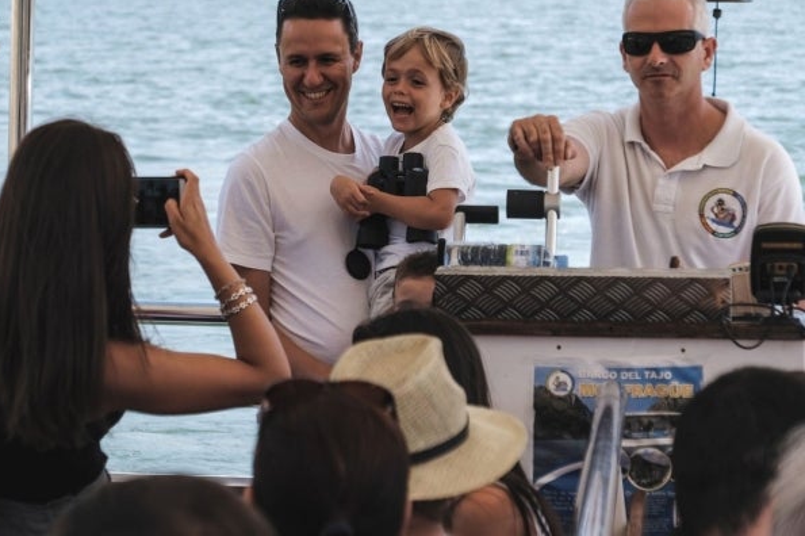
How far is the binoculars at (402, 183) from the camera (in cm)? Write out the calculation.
Edge pixels: (381, 156), (381, 248)
Actual size ≈ 17.8 cm
Size in pixels = 248 - 156 = 92 px
Focal length ≈ 2800 px
Depth = focal length * actual size / size in pixels = 2800 * 17.8 / 92 = 541.7 cm
